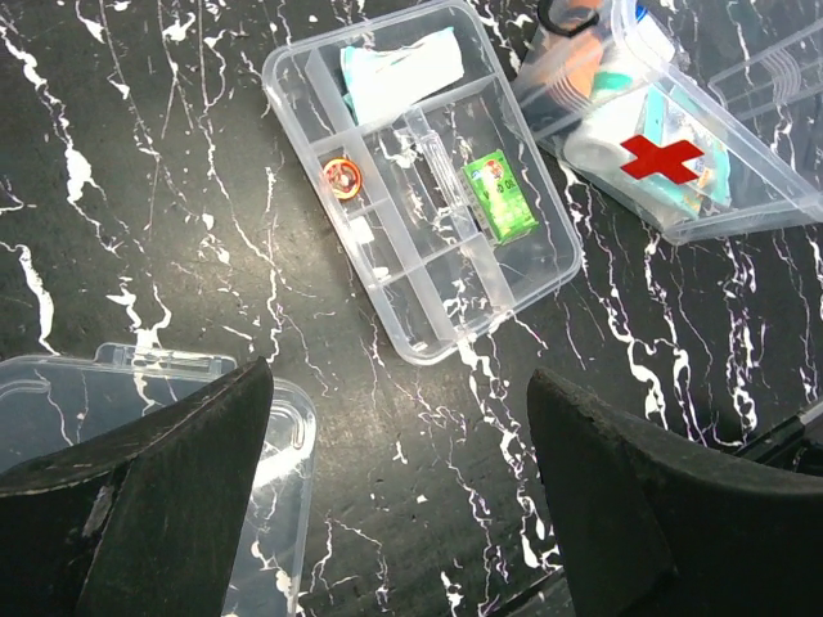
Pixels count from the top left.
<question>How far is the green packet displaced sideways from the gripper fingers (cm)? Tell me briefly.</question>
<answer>Close to 7.0 centimeters right.</answer>
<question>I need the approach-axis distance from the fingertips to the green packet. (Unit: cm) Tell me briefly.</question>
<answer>19.4 centimeters along the approach axis.</answer>
